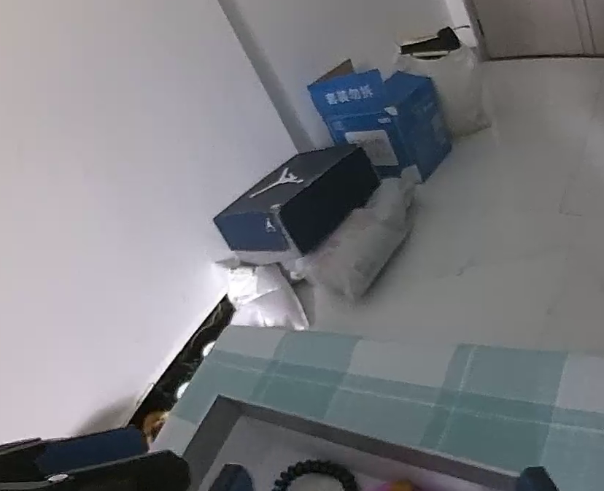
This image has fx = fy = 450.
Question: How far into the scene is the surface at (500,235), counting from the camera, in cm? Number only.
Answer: 98.7

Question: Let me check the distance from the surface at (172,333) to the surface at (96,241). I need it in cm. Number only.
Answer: 30.1

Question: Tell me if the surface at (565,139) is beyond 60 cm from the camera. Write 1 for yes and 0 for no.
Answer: 1

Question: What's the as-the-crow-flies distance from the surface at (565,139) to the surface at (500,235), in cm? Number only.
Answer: 52.2

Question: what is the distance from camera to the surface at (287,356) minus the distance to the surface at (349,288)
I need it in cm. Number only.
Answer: -64.0

